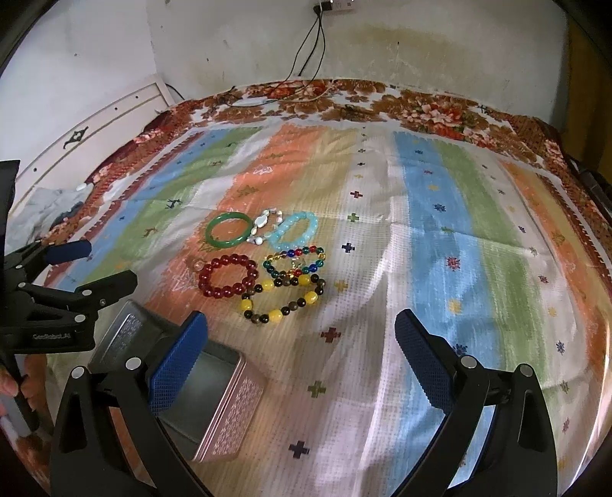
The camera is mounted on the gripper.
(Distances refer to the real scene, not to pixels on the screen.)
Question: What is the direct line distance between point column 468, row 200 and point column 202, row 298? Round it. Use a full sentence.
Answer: The segment joining point column 468, row 200 and point column 202, row 298 has a length of 0.45 m.

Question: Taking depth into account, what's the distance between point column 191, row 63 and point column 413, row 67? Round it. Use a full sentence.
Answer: Point column 413, row 67 lies at a distance from point column 191, row 63 of about 1.05 m.

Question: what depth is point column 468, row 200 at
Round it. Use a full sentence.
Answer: The z-distance from the camera to point column 468, row 200 is 0.35 m.

